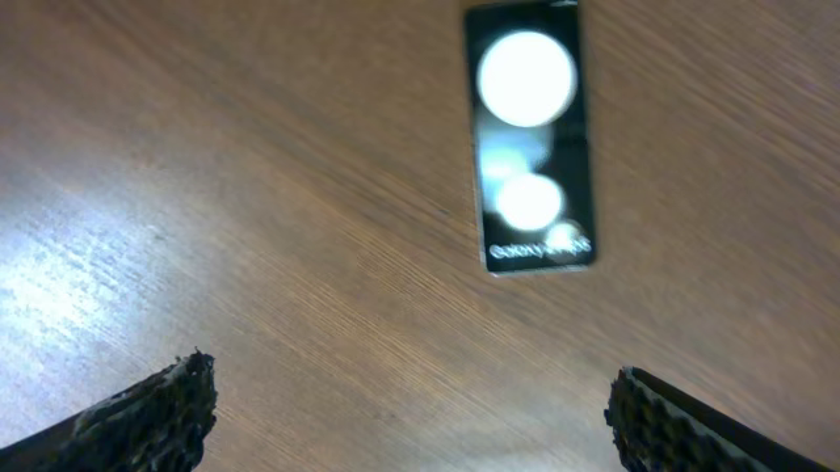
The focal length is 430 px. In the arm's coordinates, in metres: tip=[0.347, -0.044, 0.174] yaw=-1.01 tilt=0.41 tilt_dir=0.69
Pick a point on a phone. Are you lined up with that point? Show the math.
Phone: at (534, 205)
Where the gripper would land: (434, 274)
Offset right in the picture ≈ 0.061 m
Offset up in the picture ≈ 0.045 m
Picture right, in the arm's axes = (cos(yaw), sin(yaw)) = (cos(-1.01), sin(-1.01)) = (0.532, -0.847)
Picture up, in the arm's axes = (-sin(yaw), cos(yaw)) = (0.847, 0.532)
Move = offset right × picture right + offset up × picture up = 0.061 × (0.532, -0.847) + 0.045 × (0.847, 0.532) = (0.071, -0.028) m
Goal = tip + move = (0.347, -0.044) + (0.071, -0.028) = (0.418, -0.072) m
Length of the move = √(0.071² + (-0.028)²) = 0.076 m
Lined up (within 0.02 m)? 0.076 ≥ 0.02, so no
